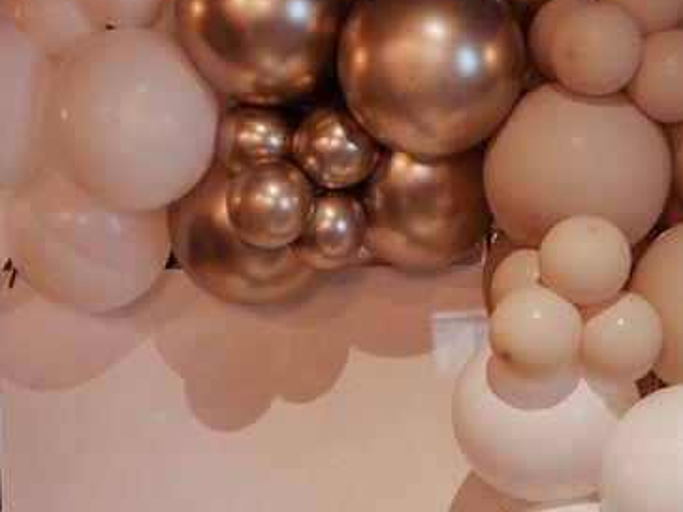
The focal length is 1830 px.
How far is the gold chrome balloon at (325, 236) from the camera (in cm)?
186.0
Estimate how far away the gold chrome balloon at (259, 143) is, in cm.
188.8
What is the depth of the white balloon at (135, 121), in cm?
186.1
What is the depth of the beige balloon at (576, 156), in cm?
175.5
